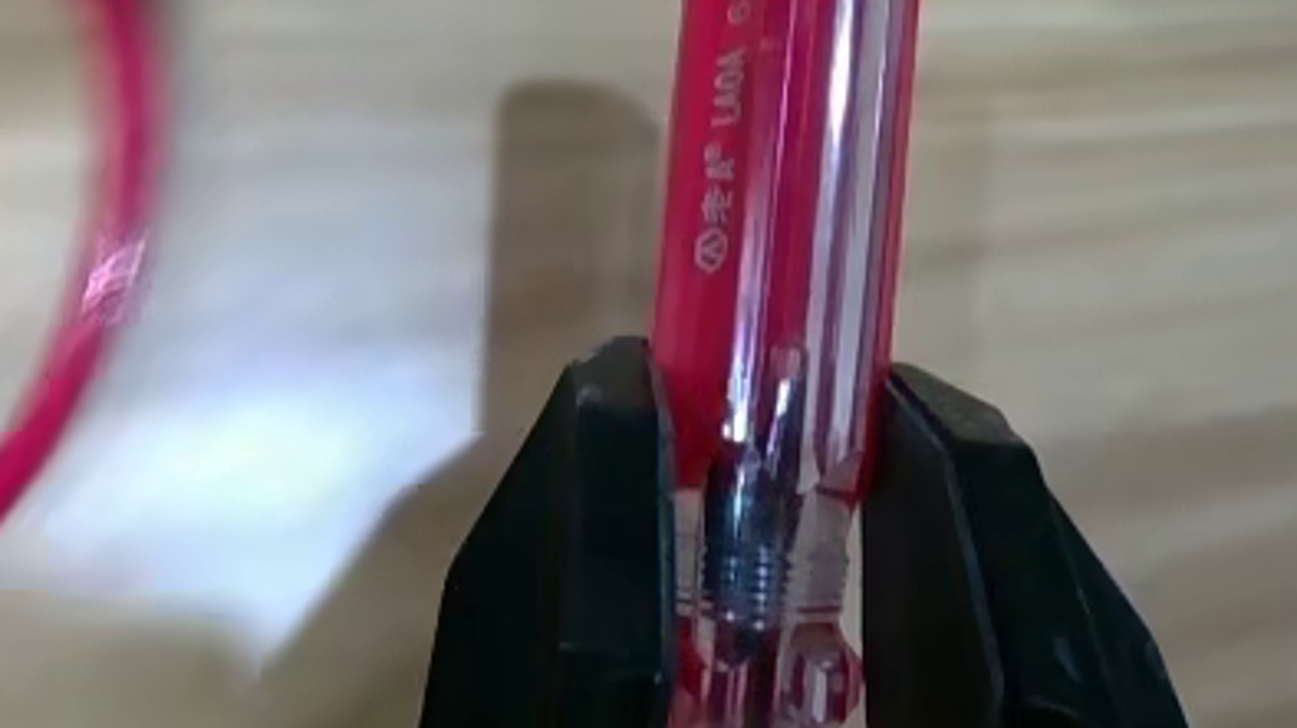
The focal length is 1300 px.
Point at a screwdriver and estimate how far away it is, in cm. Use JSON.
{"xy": [781, 235], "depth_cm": 11.2}
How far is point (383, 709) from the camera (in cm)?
14.5
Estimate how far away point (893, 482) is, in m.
0.111
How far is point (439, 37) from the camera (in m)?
0.166
